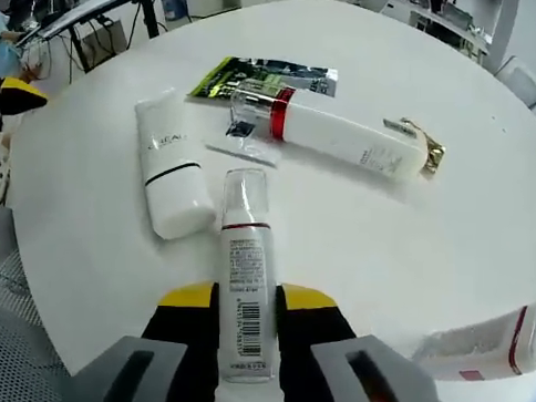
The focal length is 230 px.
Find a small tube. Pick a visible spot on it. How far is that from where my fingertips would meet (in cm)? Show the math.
Where the fingertips would meet: pixel (269, 278), depth ≈ 12.8 cm
Small tube: pixel (247, 271), depth ≈ 10.8 cm
Ahead = object depth - fingertip depth = 10.8 - 12.8 = -2.0 cm
Right of the fingertips ≈ -1.2 cm
Down from the fingertips ≈ -1.2 cm
Distance = √(ahead² + right² + down²) = √((-2.0)² + (-1.2)² + (-1.2)²) = 2.6 cm
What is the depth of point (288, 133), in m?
0.19
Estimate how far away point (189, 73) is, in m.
0.29
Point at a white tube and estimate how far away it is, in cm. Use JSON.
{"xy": [168, 166], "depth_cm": 14.9}
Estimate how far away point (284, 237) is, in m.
0.15
